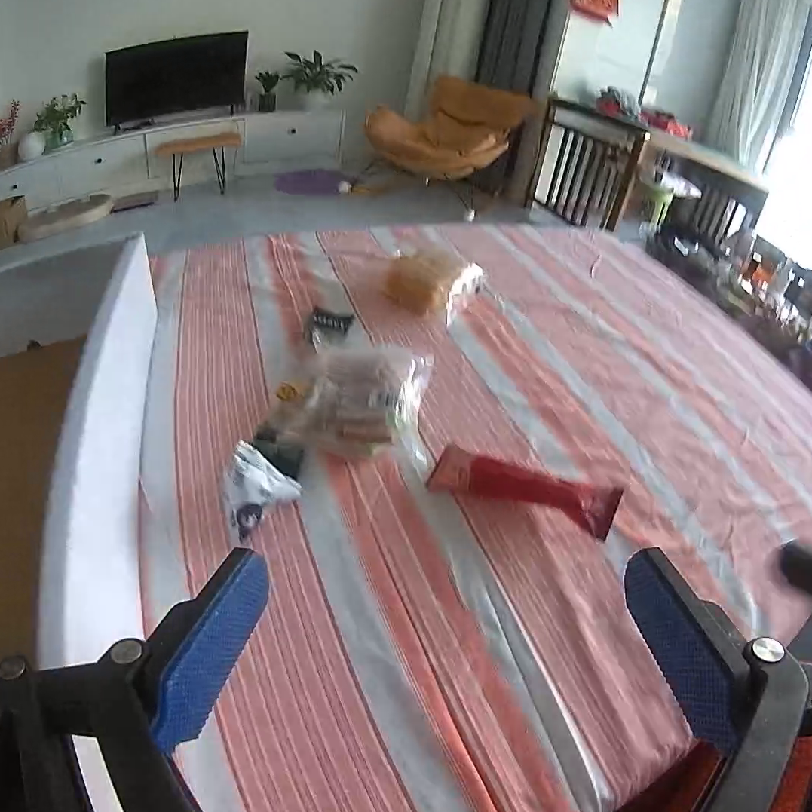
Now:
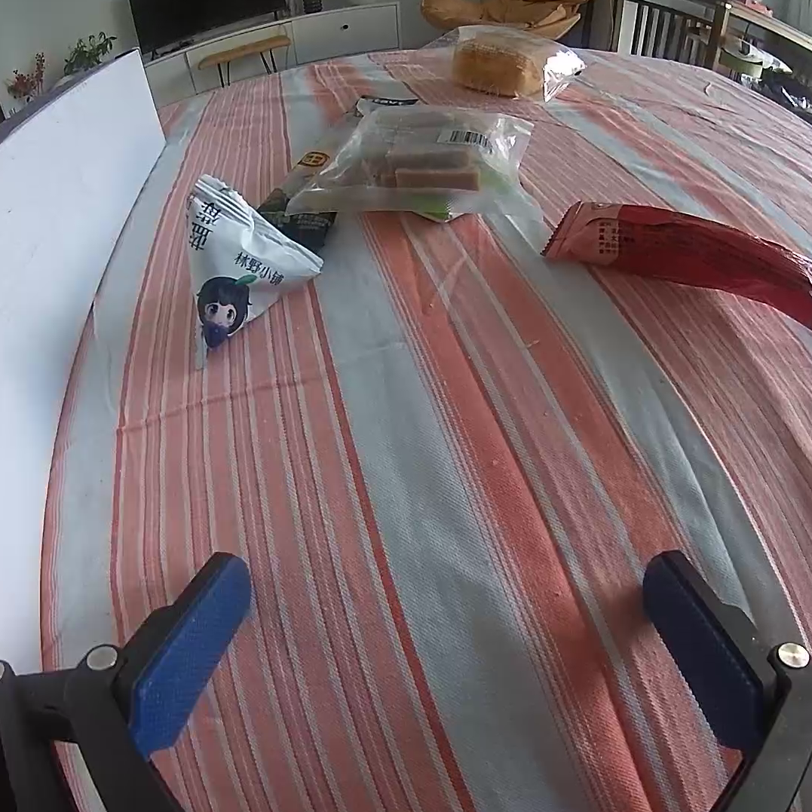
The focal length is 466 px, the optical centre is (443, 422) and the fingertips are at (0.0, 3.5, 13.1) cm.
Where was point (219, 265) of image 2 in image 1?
[251, 496]
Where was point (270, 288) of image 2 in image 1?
[273, 503]
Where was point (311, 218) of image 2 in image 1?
[291, 450]
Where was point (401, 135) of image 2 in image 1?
[345, 395]
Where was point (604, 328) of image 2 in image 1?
[456, 534]
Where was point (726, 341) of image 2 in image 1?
[530, 537]
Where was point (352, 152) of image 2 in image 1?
[314, 409]
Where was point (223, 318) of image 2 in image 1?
[251, 523]
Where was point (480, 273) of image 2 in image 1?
[389, 497]
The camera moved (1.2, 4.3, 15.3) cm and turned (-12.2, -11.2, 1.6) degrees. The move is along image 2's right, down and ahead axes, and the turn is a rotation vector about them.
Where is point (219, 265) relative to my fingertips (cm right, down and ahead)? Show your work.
In image 1: (251, 496)
Lens distortion: significant, but it mostly cancels in the depth
With the camera's turn undone = (251, 496) rotated by (12.2, 11.2, -1.6) degrees = (353, 398)
Parallax in x = 353 − 219 = 134 px
Pixels from centre = 353 − 443 = -90 px
Depth = (focal length × move right − pixels from centre × move ahead) / parallax = (466 × 1.2 − (-90) × 15.3) / 134 = (559.2 − (-1377)) / 134 = 1936.2 / 134 = 14.4 cm
Right of the camera ≈ -7.8 cm
Down from the camera ≈ -5.6 cm
Offset = (right, down, depth) − fingertips = (-7.8, -5.6, 14.4) − (0.0, 3.5, 13.1) = (-7.8, -9.1, 1.3) cm
Between the fingers? no
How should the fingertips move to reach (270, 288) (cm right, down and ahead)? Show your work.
In image 1: (273, 503)
Lens distortion: too large to triangulate
Estimated depth ≈ 15.9 cm
Right of the camera ≈ -6.4 cm
Down from the camera ≈ -5.0 cm
Offset = (right, down, depth) − fingertips = (-6.4, -5.0, 15.9) − (0.0, 3.5, 13.1) = (-6.4, -8.5, 2.8) cm
Between the fingers? no
